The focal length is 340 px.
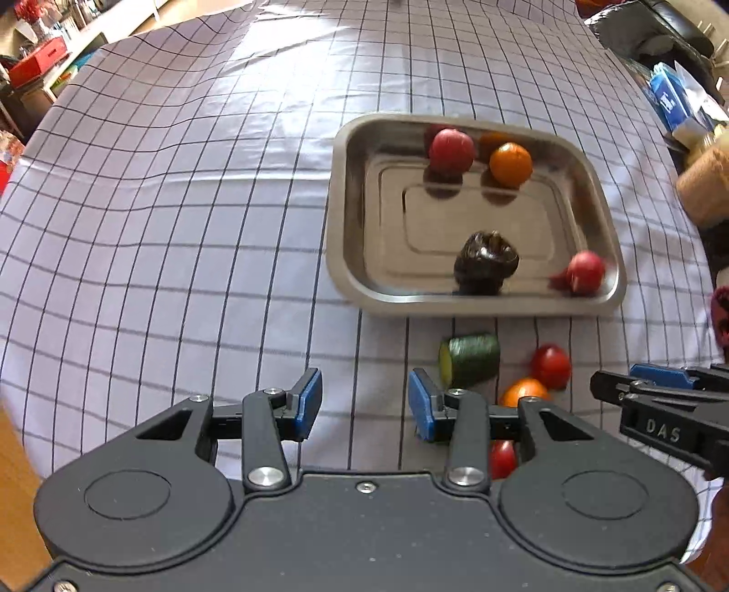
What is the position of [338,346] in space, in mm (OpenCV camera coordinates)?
(-23, 36, 246)

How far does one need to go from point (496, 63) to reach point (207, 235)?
43.3 centimetres

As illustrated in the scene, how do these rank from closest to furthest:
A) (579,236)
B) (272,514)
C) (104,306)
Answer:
1. (272,514)
2. (104,306)
3. (579,236)

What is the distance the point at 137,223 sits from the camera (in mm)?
275

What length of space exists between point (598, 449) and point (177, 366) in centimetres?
27.1

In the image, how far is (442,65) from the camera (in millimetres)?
359

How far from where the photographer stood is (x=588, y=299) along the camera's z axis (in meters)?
0.23

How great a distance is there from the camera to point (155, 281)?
25.7 cm

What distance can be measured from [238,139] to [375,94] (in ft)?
0.52

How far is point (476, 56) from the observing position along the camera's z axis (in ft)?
1.22

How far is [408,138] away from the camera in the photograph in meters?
0.29

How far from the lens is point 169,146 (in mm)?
307

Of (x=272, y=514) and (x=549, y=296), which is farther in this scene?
(x=549, y=296)

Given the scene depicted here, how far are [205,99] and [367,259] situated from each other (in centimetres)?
29.8

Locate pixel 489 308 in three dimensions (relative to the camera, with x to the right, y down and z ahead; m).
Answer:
(0.082, 0.007, 0.223)

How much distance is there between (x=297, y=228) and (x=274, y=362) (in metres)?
0.11

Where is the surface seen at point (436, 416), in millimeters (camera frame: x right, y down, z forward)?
(21, 37, 100)

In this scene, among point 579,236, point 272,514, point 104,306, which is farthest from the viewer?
point 579,236

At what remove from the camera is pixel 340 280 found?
22.7cm

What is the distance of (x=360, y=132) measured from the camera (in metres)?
0.27

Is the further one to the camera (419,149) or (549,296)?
(419,149)

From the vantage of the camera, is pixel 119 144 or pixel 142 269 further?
pixel 119 144

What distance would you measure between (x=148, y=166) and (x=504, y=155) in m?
0.37
